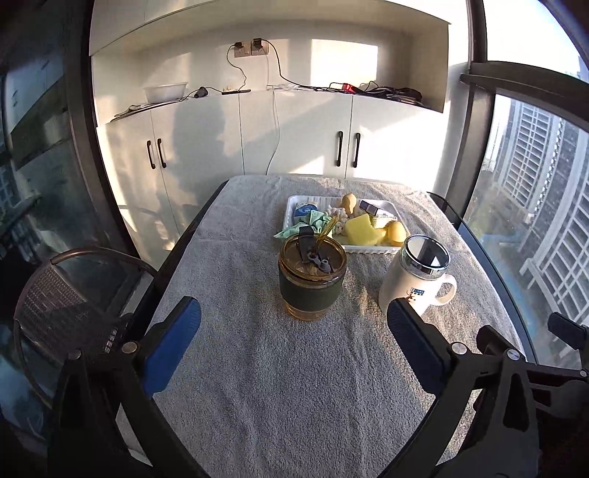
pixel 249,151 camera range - 31 inches.
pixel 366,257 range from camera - 17 inches.
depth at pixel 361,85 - 36 inches.
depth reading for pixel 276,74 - 36 inches.
